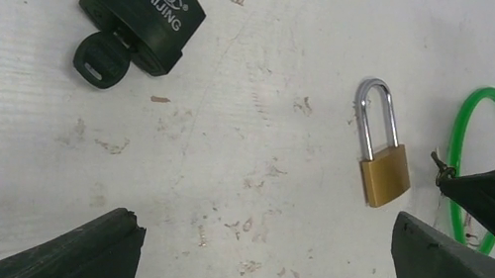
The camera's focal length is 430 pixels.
Question: In this view, are the fingertips located to the left of the brass padlock at (385,174)?
Answer: Yep.

Question: Which side of the frame must the black padlock at (141,5) be shifted toward so it is in line with the gripper?
Answer: Right.

Question: in the picture, is the brass padlock at (385,174) down or up relative to the black padlock at (141,5)?
Answer: Down.

Question: Toward the black padlock at (141,5): does the brass padlock at (385,174) go closer to the camera or farther from the camera?
Answer: Closer.

